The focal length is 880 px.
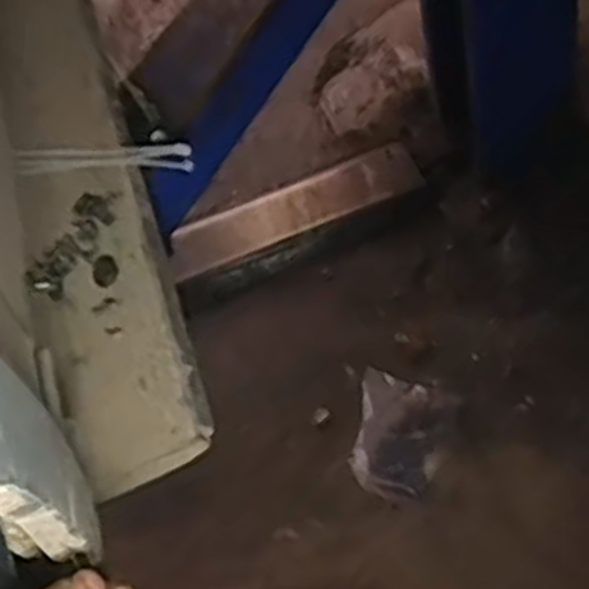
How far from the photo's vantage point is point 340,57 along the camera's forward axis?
2.406 m

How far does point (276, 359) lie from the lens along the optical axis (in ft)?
6.059

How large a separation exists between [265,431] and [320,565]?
1.020 ft

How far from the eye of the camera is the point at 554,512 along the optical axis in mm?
1572

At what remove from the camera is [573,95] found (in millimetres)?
1550

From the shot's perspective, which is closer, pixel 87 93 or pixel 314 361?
pixel 87 93

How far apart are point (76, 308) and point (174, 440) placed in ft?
0.513

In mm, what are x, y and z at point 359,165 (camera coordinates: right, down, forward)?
(151, -288, 2016)

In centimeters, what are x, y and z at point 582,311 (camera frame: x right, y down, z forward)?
(54.9, 3.1, 163.4)

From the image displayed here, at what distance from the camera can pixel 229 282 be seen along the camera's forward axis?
1.944 meters

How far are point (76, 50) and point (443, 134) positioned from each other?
1.206 metres

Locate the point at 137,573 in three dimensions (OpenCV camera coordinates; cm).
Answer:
(-27.7, 50.2, 161.8)

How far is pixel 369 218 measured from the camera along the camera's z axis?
6.428 feet

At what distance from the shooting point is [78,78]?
0.896 meters

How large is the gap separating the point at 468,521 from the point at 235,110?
940 millimetres

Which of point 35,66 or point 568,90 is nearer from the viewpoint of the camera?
point 35,66

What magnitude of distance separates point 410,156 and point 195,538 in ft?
3.099

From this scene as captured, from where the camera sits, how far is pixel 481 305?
5.887ft

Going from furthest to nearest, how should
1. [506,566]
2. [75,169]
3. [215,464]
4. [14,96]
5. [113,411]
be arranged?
[215,464]
[506,566]
[14,96]
[75,169]
[113,411]

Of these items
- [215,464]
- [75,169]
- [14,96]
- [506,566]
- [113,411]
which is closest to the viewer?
[113,411]

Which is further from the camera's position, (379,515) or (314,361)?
(314,361)

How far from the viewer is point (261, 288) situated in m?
1.937

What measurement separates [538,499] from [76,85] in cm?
111.3
